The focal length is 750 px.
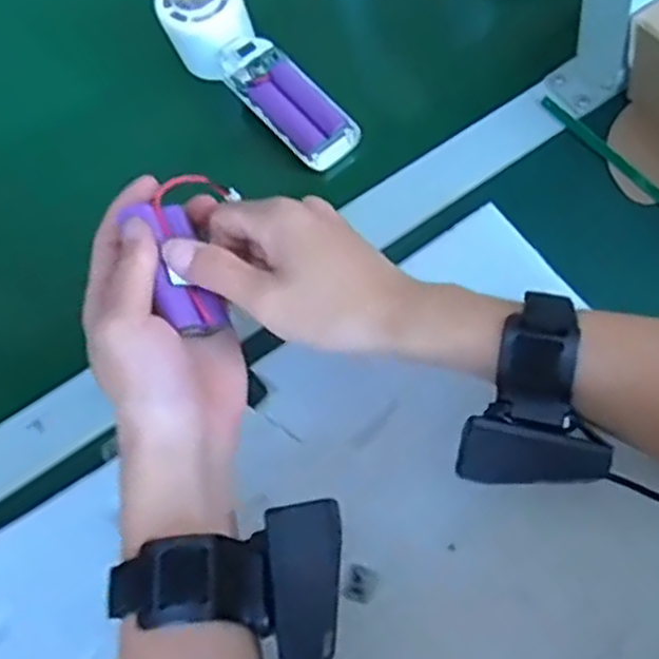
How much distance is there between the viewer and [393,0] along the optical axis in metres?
0.85

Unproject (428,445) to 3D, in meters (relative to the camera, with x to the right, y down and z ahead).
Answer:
(0.056, 0.063, 0.408)

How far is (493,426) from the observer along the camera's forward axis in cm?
34.6

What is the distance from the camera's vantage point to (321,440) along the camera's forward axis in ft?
1.40

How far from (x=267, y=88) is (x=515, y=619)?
0.37 metres

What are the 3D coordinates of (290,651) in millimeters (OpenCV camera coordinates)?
(-14, 138, 332)

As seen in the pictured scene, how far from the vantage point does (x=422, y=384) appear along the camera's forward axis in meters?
0.42

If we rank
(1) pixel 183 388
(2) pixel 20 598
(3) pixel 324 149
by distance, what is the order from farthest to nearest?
(3) pixel 324 149 > (2) pixel 20 598 > (1) pixel 183 388

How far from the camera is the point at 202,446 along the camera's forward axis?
0.35 meters

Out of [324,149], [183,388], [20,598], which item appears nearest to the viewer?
[183,388]

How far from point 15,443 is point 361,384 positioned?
20.4cm

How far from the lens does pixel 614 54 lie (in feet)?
1.52

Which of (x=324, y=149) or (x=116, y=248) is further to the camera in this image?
(x=324, y=149)

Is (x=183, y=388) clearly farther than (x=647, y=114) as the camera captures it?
No

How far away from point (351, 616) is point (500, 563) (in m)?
0.08

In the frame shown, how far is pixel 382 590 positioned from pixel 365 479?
0.06 meters

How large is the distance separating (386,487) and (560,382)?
0.12m

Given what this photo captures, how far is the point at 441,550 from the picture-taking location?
1.269 ft

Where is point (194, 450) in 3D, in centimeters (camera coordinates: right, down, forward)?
(-5.6, 5.4, 34.9)

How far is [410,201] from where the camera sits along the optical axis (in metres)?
0.58

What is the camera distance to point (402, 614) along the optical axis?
38.1 cm

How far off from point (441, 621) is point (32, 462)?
9.89 inches
